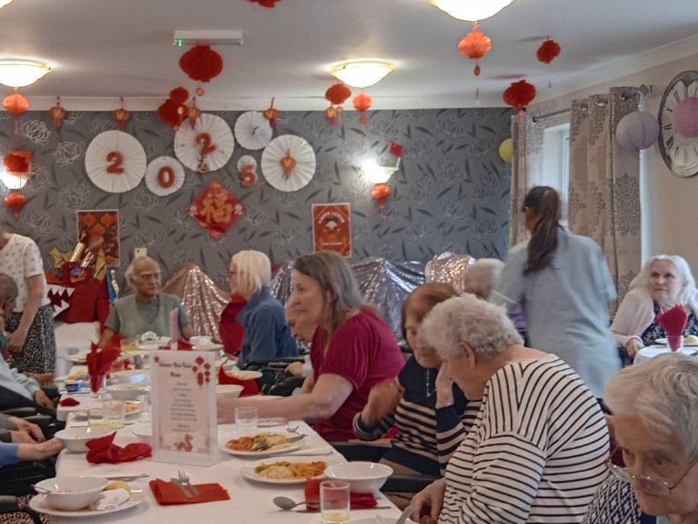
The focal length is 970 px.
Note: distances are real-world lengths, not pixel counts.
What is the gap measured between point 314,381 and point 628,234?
443 cm

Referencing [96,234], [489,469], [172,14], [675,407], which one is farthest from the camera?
[96,234]

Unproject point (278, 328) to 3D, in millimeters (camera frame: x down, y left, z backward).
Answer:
(366, 392, -5328)

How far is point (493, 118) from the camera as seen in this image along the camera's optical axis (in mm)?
10040

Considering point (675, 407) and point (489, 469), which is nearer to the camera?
point (675, 407)

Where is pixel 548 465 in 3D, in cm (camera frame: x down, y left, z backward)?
(47, -46, -227)

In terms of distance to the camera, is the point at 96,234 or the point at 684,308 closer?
the point at 684,308

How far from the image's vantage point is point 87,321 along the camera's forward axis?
28.3 ft

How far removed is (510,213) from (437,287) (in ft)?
21.3

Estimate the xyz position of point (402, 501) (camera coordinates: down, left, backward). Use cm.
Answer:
(75, -17, -305)

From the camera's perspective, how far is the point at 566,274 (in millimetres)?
4685

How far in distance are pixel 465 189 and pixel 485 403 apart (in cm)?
777

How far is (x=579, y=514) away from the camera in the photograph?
228cm

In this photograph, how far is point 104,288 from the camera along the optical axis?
337 inches

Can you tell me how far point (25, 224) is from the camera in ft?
29.5

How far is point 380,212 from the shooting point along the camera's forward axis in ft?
32.2

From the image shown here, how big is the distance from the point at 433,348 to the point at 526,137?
6964 mm

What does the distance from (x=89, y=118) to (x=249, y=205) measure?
5.73 ft

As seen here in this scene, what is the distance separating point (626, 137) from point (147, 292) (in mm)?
3749

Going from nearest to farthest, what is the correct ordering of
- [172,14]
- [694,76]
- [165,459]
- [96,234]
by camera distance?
[165,459] < [172,14] < [694,76] < [96,234]

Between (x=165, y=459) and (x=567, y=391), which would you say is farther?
(x=165, y=459)

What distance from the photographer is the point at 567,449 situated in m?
2.28

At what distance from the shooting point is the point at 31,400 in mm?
4312
